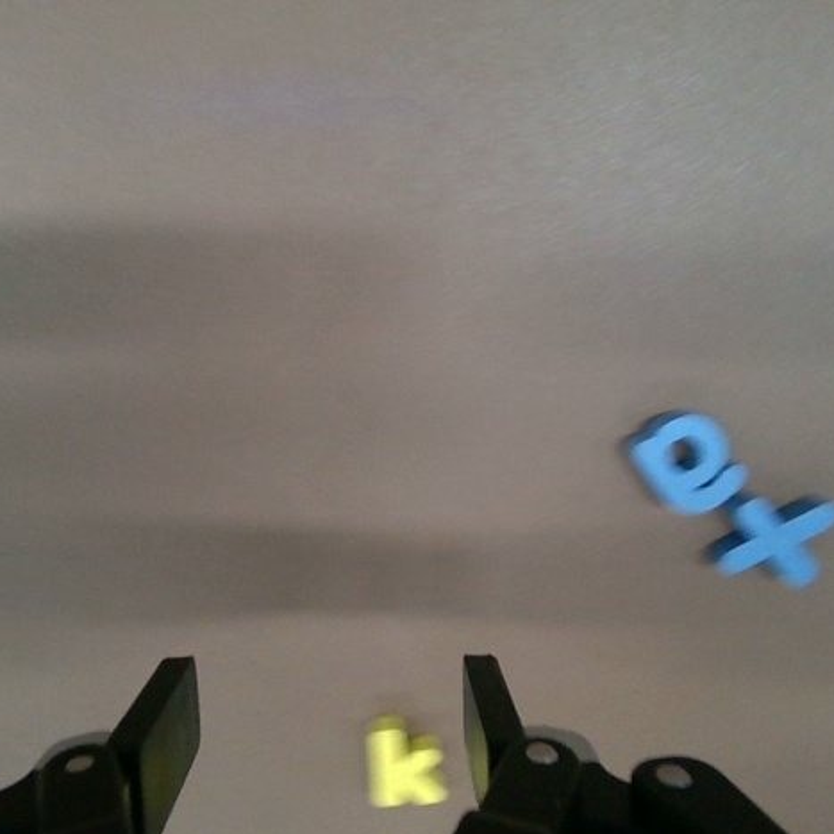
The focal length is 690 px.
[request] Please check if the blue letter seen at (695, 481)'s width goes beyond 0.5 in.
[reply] yes
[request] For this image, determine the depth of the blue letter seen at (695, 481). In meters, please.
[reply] 0.214 m
